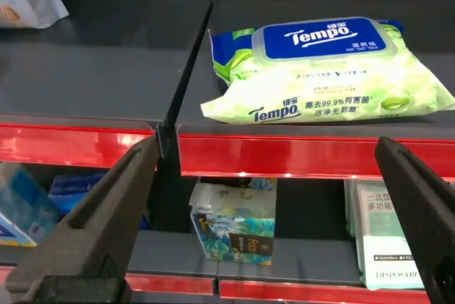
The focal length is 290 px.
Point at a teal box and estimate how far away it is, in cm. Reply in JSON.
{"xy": [233, 211], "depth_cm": 44.6}
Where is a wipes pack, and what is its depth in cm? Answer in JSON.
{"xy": [329, 69], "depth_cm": 21.5}
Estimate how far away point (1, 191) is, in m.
0.514
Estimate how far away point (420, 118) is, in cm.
25.0
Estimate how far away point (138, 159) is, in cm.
10.6
